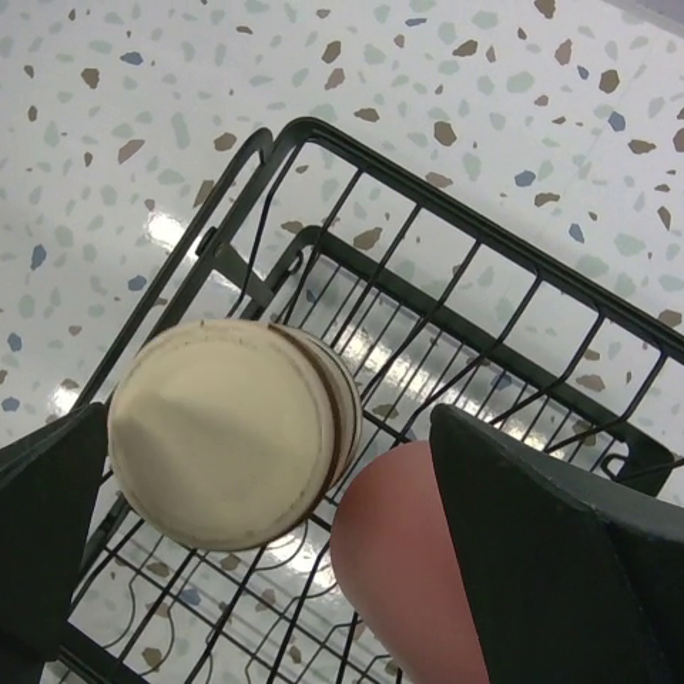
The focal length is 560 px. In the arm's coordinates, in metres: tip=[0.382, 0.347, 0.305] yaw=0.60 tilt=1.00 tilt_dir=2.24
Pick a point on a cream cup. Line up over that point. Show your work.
Cream cup: pixel (225, 435)
Spot straight below the gripper: (267, 417)
Offset right in the picture: about -0.011 m
Offset up in the picture: about -0.004 m
Picture right, in the arm's axes = (cos(yaw), sin(yaw)) = (cos(0.60), sin(0.60)) = (0.825, 0.565)
Picture up, in the arm's axes = (-sin(yaw), cos(yaw)) = (-0.565, 0.825)
Move = offset right * picture right + offset up * picture up = -0.011 * (0.825, 0.565) + (-0.004) * (-0.565, 0.825) = (-0.007, -0.010) m
Target = tip + move = (0.382, 0.347) + (-0.007, -0.010) = (0.375, 0.337) m
Distance to move = sqrt((-0.007)^2 + (-0.010)^2) = 0.012 m
Lined up to begin with (within 0.02 m)? 0.012 < 0.02, so yes
